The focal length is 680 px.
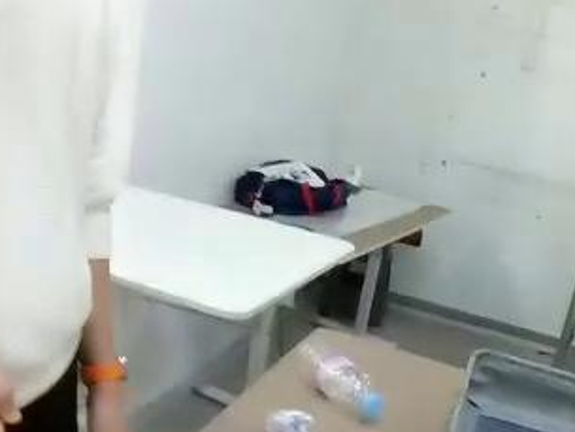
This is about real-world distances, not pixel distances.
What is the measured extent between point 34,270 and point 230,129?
2.175 meters

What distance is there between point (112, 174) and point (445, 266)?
10.412ft

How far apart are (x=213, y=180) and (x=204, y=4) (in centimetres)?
71.0

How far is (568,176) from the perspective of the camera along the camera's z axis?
11.098ft

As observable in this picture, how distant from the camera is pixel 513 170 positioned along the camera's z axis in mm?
3513

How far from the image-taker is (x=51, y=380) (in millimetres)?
697

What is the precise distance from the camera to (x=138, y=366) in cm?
229.4

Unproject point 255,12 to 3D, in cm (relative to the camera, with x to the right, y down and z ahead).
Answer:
(-13.2, -82.5, 269.0)

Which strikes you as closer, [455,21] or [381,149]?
[455,21]

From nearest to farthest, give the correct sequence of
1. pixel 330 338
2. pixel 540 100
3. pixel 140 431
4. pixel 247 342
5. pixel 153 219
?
pixel 330 338, pixel 153 219, pixel 140 431, pixel 247 342, pixel 540 100

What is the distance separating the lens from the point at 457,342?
351.8cm

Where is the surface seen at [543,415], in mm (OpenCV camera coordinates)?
(368, 280, 902)

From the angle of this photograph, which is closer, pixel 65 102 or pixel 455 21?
pixel 65 102

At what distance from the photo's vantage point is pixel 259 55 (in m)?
2.800

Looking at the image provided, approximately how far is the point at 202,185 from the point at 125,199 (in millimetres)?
896

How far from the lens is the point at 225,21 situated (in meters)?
2.506

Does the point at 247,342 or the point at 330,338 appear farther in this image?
the point at 247,342

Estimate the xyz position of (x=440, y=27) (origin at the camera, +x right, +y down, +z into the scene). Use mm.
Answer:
(813, -1037, 3573)

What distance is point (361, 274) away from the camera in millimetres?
3560

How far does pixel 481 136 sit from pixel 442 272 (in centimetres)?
80.2

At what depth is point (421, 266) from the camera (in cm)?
385.4

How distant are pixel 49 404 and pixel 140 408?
5.574 feet

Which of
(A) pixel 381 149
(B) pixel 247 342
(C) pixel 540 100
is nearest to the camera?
(B) pixel 247 342
